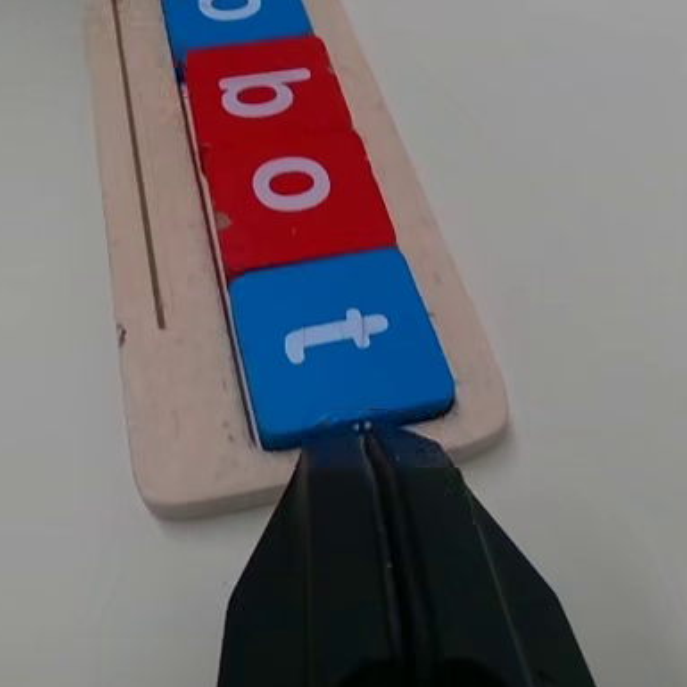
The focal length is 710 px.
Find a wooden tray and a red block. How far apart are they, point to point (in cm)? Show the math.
Wooden tray: at (197, 457), depth ≈ 12.0 cm
Red block: at (295, 198), depth ≈ 13.7 cm
Difference in the image plane ≈ 5.1 cm
Depth difference = 13.7 − 12.0 = 1.7 cm
Distance = √(difference in the image plane² + depth difference²) = √(5.1² + 1.7²) = 5.4 cm
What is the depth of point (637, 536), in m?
0.118
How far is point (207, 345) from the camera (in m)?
0.130
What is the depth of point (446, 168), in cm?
15.7
